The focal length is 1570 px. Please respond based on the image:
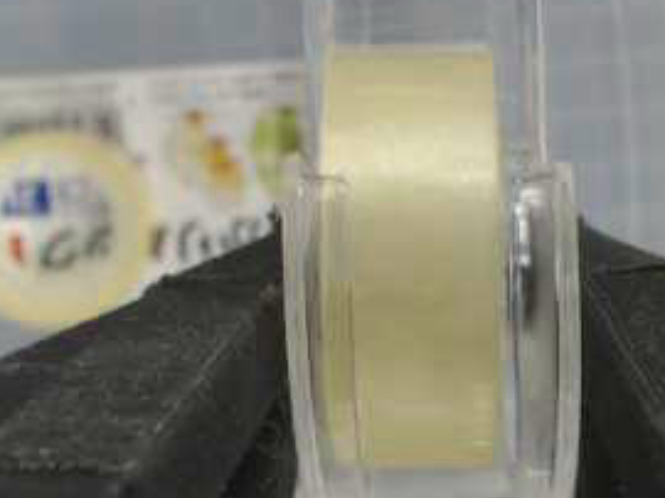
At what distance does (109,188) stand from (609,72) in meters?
0.115

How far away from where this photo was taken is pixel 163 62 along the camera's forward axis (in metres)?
0.355

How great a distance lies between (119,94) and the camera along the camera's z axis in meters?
0.352

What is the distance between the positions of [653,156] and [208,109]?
0.101 m

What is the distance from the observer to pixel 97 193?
35.0 centimetres

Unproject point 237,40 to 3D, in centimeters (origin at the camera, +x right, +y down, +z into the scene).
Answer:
(-2.1, -4.7, 35.4)

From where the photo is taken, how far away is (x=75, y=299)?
1.153 ft

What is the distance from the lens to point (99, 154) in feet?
1.139

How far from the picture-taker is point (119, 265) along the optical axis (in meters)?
0.351

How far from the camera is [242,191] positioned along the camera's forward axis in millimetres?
353

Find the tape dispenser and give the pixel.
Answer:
[419,225]

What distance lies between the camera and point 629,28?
1.155 feet

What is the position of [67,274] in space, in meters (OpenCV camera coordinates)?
(-0.058, 0.006, 0.353)
